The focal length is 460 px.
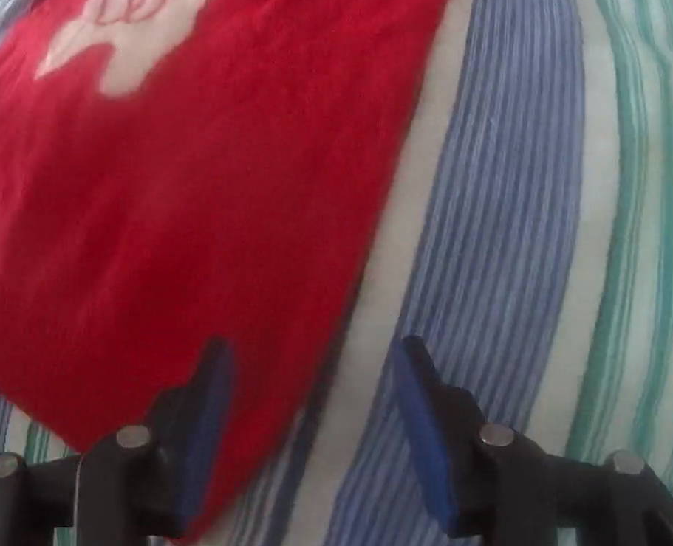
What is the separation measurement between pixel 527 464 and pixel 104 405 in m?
0.141

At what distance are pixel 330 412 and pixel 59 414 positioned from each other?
4.25 inches

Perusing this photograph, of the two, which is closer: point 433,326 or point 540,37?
point 433,326

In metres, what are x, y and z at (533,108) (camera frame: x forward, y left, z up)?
(0.150, -0.074, 0.059)

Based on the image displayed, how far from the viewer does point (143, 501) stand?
0.220 feet

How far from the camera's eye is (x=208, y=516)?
0.444 ft

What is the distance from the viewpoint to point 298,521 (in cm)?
13.0

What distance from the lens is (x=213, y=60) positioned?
182mm

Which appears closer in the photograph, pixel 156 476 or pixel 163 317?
pixel 156 476

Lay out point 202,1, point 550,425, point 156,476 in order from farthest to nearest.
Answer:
point 202,1, point 550,425, point 156,476

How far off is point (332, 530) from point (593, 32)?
21.8 cm

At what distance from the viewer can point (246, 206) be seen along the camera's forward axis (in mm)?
156

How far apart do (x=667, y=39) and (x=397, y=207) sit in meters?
0.161

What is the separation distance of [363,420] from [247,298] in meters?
0.054

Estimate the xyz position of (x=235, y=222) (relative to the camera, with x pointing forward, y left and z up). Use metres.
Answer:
(0.155, 0.035, 0.017)

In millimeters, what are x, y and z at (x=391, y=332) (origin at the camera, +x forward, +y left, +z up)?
(141, -17, -19)

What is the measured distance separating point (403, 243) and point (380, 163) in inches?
1.16

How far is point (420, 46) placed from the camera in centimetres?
16.5

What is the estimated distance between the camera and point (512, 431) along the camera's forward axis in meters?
0.082

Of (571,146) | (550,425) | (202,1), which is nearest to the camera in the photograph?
(550,425)

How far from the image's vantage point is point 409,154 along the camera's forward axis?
15.3 cm

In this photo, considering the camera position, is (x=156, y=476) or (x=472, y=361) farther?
(x=472, y=361)

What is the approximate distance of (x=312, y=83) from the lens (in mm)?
167
